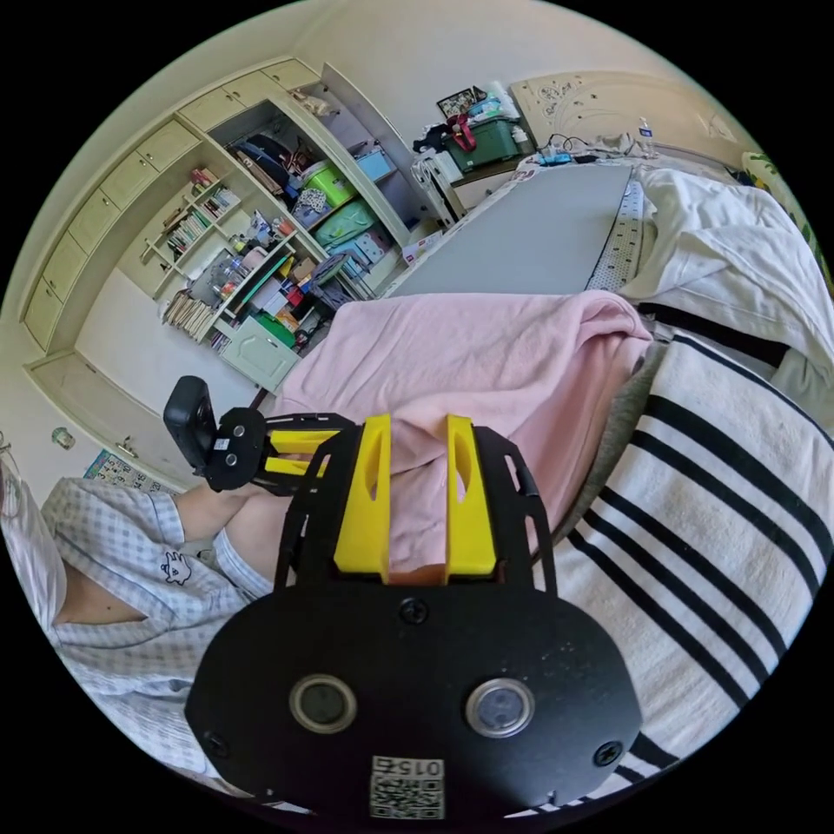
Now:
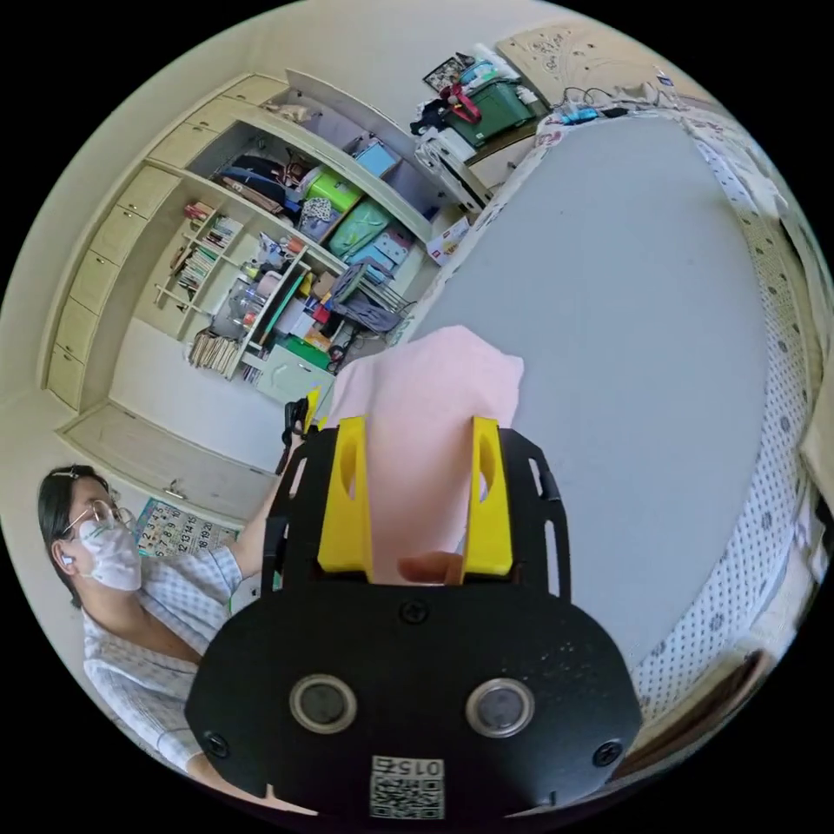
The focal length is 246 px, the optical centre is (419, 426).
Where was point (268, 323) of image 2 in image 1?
[245, 295]
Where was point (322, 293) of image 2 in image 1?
[301, 276]
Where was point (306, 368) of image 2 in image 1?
[273, 344]
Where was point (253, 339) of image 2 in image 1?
[229, 307]
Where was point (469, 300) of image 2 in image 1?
[437, 265]
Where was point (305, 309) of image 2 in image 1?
[280, 290]
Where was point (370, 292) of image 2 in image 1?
[344, 283]
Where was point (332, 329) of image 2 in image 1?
[301, 313]
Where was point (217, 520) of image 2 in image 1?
[165, 482]
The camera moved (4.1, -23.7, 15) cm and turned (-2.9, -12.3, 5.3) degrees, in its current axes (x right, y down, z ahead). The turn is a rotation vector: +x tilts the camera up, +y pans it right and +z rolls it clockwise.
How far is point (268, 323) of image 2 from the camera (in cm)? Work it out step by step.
In image 1: (245, 295)
Lens distortion: too large to triangulate
Depth by eye ≈ 175.4 cm
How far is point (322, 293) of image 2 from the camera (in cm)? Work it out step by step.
In image 1: (301, 276)
Lens distortion: too large to triangulate
Depth by eye ≈ 187.5 cm
